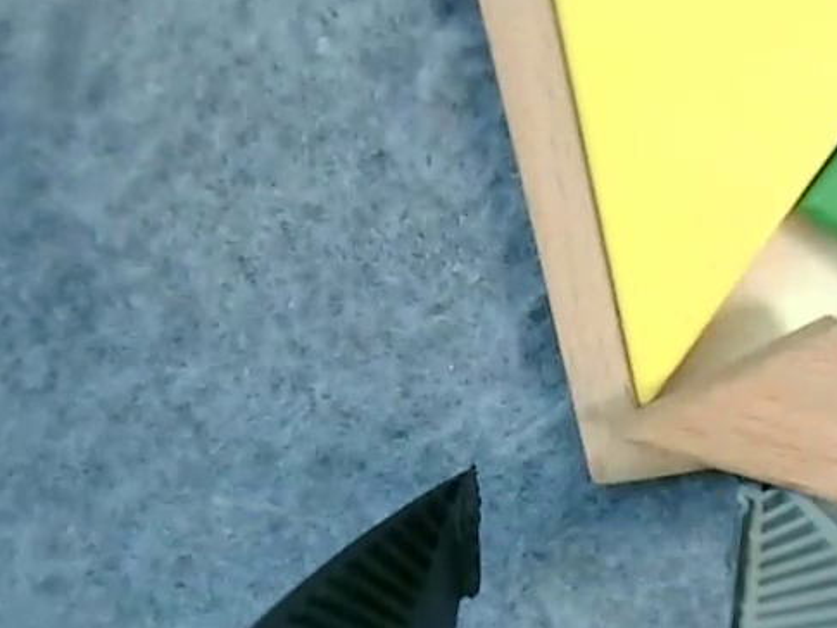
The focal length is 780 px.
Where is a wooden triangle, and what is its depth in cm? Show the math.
Location: (801, 423)
Opposite edges: (776, 485), (823, 317)
Apparent size = √((823 - 776)² + (485 - 317)²) = 174 px
True size ≈ 2.3 cm
Distance from the camera = focal length × true size / apparent size = 780 × 2.3 / 174 = 10.3 cm
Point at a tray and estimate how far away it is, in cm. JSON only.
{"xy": [539, 225], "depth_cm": 10.9}
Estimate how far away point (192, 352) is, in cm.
13.1
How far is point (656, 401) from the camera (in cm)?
11.3
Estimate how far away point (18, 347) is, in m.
0.134
